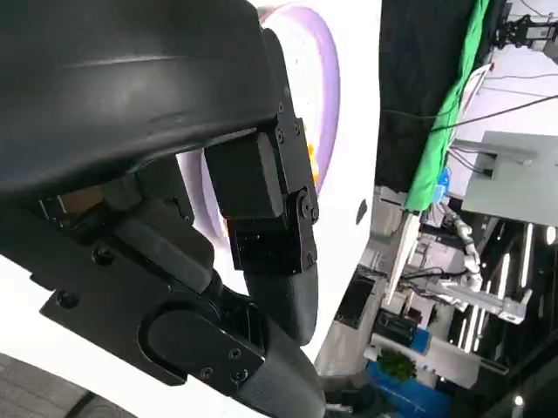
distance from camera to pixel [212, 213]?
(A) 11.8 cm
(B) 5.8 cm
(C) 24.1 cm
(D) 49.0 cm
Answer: (C) 24.1 cm
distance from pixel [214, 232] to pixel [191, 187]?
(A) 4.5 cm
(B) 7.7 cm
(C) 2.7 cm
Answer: (A) 4.5 cm
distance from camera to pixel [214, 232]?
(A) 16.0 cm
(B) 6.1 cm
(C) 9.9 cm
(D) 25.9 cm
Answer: (D) 25.9 cm
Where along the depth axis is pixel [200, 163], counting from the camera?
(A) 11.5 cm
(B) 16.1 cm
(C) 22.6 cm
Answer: (C) 22.6 cm
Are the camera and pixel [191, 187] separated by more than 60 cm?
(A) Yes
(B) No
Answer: (B) No
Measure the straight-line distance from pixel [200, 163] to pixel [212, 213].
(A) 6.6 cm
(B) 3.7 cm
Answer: (B) 3.7 cm
